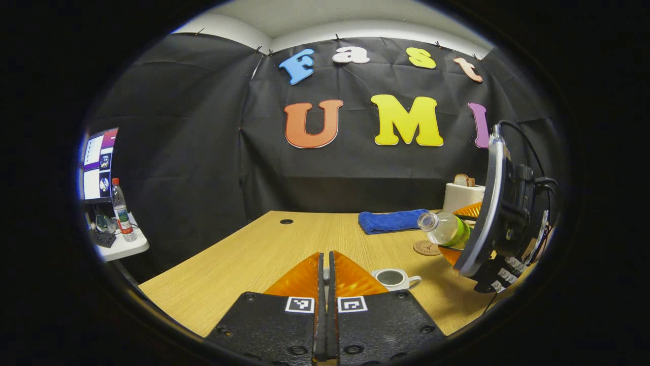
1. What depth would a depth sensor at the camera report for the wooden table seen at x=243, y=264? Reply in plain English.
Somewhere near 11.8 inches.
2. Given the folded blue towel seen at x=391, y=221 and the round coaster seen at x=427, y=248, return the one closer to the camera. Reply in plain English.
The round coaster is in front.
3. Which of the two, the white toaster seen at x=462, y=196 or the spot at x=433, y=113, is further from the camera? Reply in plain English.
the spot at x=433, y=113
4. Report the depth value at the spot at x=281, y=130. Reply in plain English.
Looks like 31.7 inches.
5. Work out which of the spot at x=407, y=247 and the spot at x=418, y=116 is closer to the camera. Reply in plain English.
The spot at x=407, y=247 is closer to the camera.
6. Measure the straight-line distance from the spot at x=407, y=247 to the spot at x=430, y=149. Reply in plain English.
Close to 20.7 inches.
